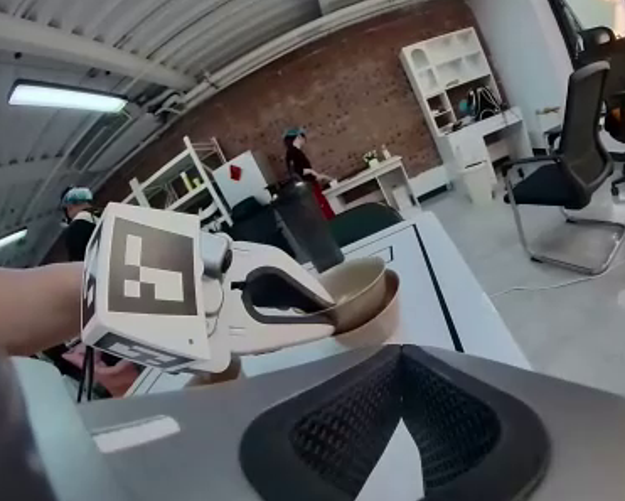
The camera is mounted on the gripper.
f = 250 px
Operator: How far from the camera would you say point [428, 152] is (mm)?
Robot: About 2896 millimeters
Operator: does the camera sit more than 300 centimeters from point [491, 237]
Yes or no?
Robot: No
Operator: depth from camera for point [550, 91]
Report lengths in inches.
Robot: About 61.1 inches
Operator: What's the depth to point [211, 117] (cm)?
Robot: About 325.0 centimeters
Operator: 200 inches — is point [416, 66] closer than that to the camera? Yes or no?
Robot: Yes
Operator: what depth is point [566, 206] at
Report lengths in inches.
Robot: About 29.1 inches
